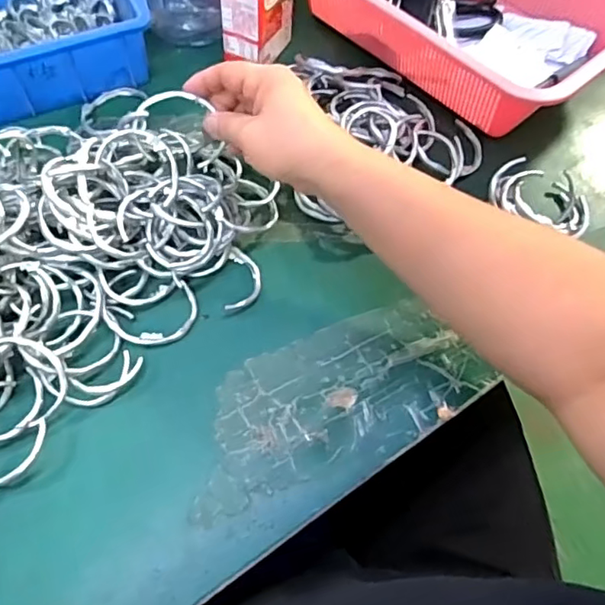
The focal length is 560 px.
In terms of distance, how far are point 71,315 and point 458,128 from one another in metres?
0.356

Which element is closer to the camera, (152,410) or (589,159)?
(152,410)

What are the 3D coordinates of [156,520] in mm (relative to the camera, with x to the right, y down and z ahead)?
(-89, 130, 344)

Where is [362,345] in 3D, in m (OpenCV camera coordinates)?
(0.041, 0.029, 0.405)

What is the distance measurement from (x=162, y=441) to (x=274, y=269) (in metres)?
0.146

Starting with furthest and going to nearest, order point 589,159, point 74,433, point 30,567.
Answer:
point 589,159 > point 74,433 > point 30,567

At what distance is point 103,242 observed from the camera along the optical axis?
0.365m

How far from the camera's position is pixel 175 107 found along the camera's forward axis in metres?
0.487

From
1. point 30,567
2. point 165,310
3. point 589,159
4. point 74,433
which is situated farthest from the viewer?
point 589,159

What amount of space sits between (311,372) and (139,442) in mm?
122

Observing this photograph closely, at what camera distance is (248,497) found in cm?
35.4

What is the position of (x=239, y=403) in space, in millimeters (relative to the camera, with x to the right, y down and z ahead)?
(-43, 67, 380)

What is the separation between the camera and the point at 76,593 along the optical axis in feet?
1.055

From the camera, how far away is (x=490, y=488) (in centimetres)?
47.6

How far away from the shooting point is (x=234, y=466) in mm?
360

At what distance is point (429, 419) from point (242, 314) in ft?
0.477

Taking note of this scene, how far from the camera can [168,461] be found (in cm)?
35.9

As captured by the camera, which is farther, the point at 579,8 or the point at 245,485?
the point at 579,8

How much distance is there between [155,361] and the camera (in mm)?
385

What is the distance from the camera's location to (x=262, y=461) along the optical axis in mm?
363

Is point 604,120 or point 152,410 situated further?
point 604,120

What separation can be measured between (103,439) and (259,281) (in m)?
0.152

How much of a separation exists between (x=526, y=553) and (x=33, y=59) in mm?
553
